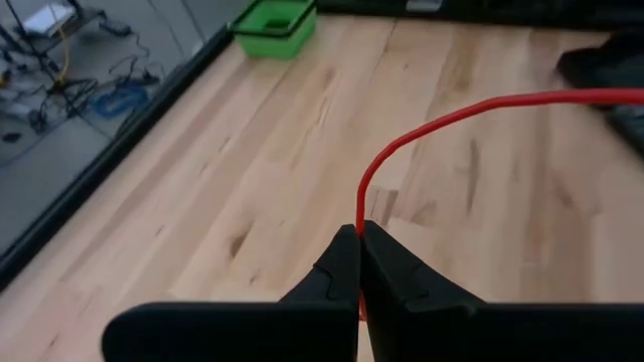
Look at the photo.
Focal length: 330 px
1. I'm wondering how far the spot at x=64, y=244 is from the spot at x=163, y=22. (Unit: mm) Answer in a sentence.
The estimated distance from the spot at x=64, y=244 to the spot at x=163, y=22 is 2411 millimetres.
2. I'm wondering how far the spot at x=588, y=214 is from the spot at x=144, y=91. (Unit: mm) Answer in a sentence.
The estimated distance from the spot at x=588, y=214 to the spot at x=144, y=91 is 2067 millimetres.
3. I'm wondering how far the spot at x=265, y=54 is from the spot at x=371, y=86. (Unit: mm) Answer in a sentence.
The estimated distance from the spot at x=265, y=54 to the spot at x=371, y=86 is 190 millimetres.
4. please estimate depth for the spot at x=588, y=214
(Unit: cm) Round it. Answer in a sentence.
The range from the camera to the spot at x=588, y=214 is 29 centimetres.
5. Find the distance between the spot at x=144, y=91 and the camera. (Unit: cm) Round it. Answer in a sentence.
Relative to the camera, the spot at x=144, y=91 sits at a depth of 183 centimetres.
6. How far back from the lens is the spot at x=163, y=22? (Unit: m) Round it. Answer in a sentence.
The distance from the camera to the spot at x=163, y=22 is 2.28 metres.
